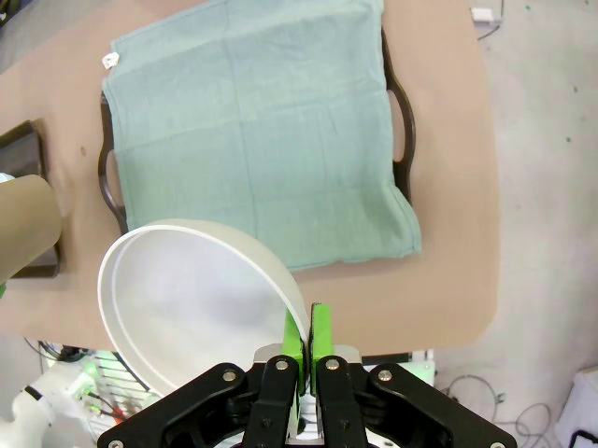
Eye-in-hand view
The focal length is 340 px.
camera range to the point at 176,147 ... 423 mm.
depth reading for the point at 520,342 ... 1387 mm.
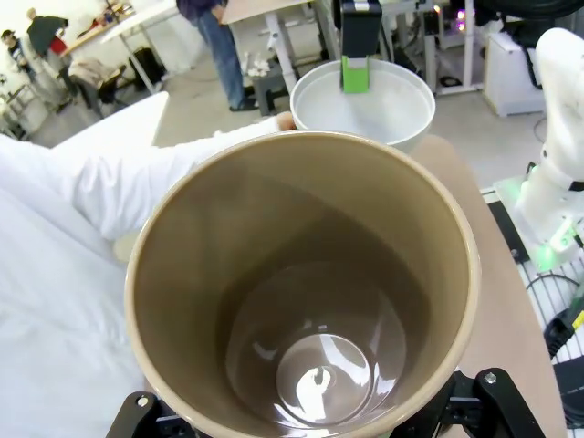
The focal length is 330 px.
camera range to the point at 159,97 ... 1006 mm.
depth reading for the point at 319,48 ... 2666 mm.
